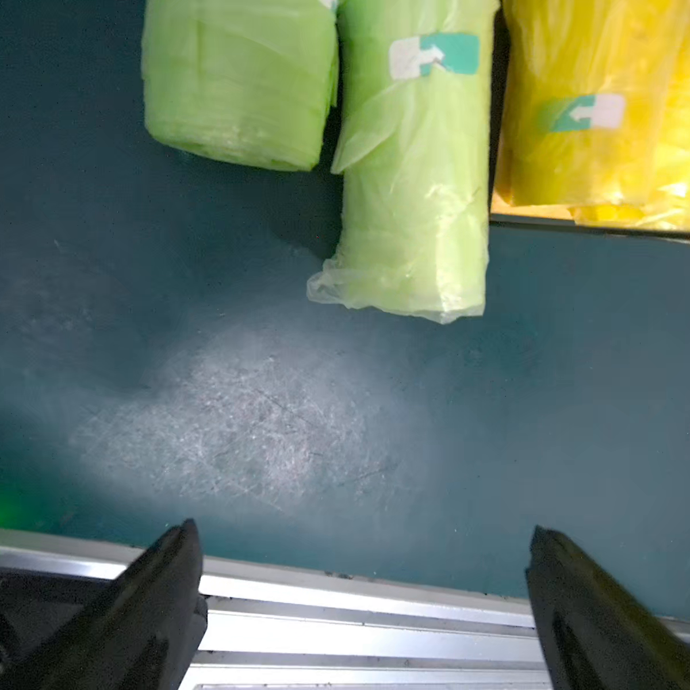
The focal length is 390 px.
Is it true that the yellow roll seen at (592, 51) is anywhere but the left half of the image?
yes
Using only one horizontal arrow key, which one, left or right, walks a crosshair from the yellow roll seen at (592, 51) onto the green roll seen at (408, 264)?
left
